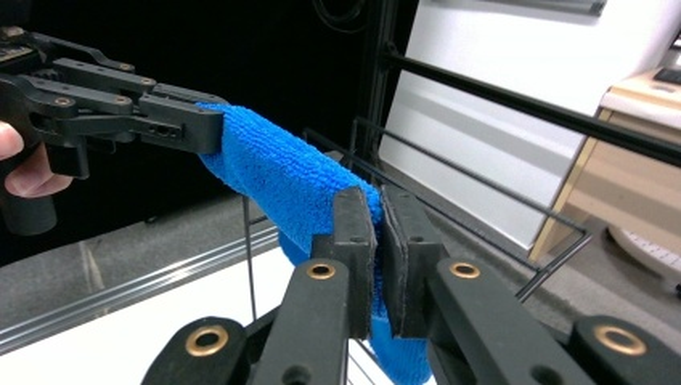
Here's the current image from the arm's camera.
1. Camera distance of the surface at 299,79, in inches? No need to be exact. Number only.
55
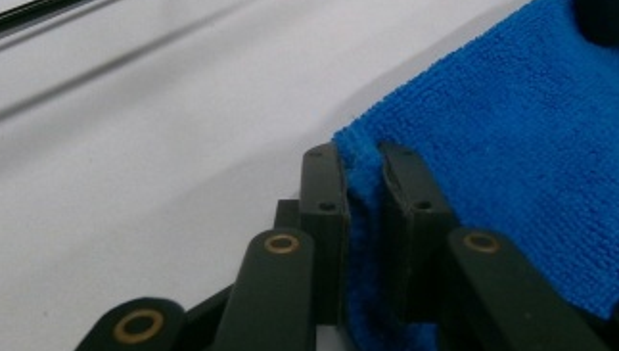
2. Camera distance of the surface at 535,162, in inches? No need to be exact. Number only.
4
